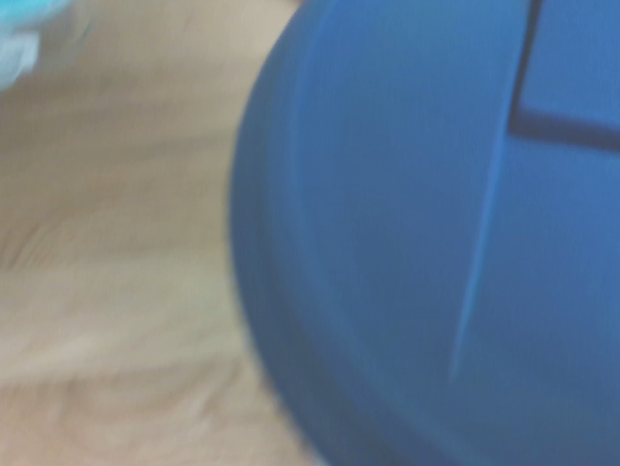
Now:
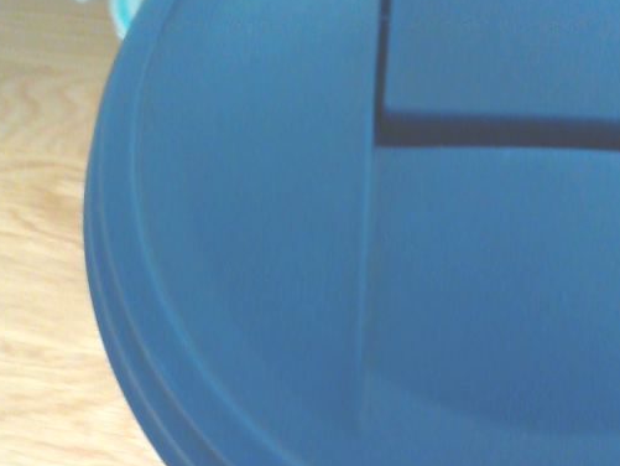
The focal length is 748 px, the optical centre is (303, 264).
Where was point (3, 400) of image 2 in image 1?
out of view
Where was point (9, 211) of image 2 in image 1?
out of view
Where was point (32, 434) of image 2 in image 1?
out of view
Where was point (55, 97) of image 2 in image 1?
out of view
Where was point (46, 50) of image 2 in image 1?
out of view
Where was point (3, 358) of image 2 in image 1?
out of view
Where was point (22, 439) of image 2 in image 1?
out of view
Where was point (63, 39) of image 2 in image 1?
out of view
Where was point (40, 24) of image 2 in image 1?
out of view
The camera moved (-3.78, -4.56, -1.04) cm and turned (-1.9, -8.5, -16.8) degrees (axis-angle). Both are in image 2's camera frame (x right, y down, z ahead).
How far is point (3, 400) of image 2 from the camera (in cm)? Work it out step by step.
Match in image 1: out of view, so can't triangulate
Depth ≈ 35.0 cm
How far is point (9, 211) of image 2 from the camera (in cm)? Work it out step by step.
Match in image 1: out of view, so can't triangulate
Depth ≈ 38.3 cm
